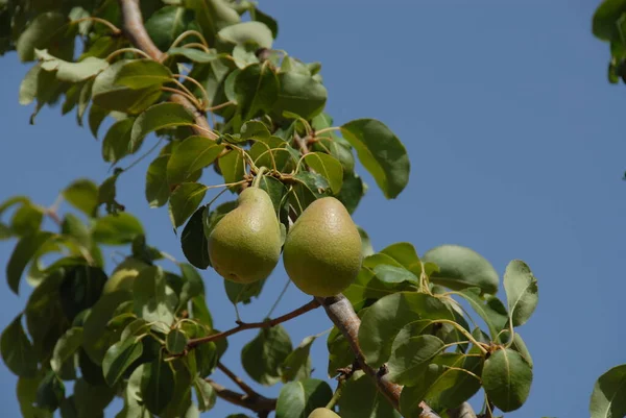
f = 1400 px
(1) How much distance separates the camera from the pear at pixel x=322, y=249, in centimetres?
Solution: 111.5 centimeters
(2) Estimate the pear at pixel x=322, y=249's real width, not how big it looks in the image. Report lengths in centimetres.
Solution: 6.1 centimeters
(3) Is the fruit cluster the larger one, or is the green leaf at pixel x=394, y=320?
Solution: the fruit cluster
